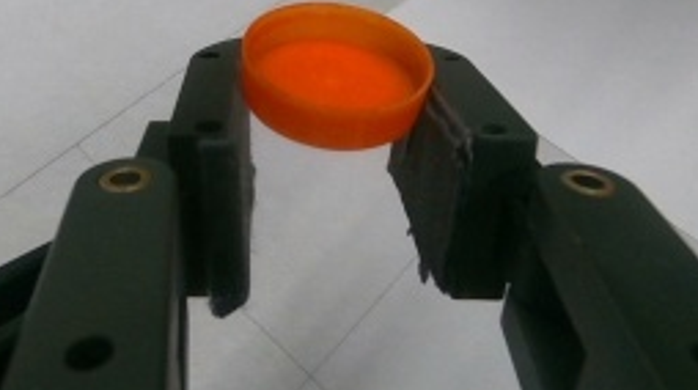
1. Find the true width of the orange cap.
A) 3.2 in
B) 2.0 in
C) 1.3 in
C)
2. What depth does the camera see the orange cap at?
A) 2.2 in
B) 3.0 in
C) 4.3 in
D) 6.0 in
C)
